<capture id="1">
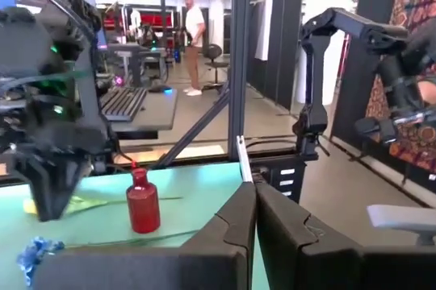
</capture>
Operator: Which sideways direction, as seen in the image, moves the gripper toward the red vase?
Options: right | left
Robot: left
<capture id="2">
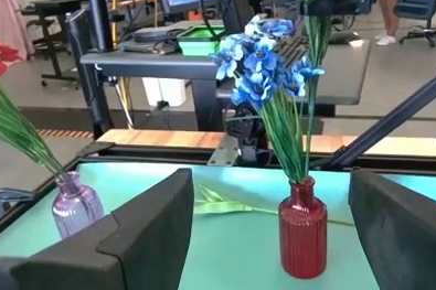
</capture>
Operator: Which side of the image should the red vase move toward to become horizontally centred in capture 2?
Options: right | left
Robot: left
